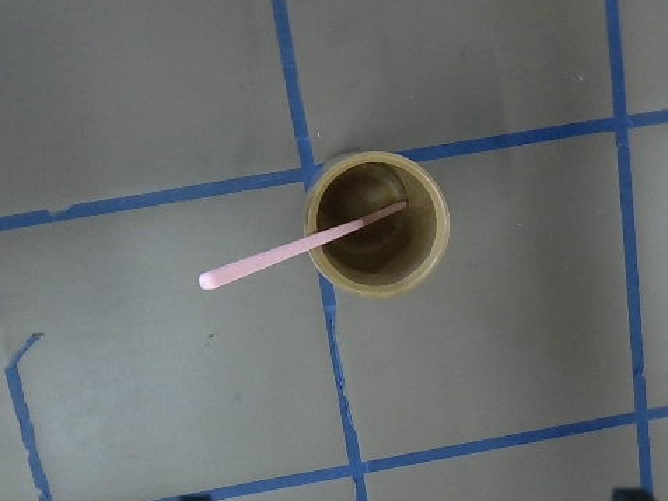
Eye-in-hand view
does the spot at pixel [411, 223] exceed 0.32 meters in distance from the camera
Yes.
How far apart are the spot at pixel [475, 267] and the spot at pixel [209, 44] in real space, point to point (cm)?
25.5 centimeters.
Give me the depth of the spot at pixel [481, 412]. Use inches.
20.4 inches.
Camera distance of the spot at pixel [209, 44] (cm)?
46.8 centimeters.
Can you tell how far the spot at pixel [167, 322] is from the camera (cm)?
49.7 centimeters.
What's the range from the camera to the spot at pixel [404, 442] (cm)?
51.9 centimeters.
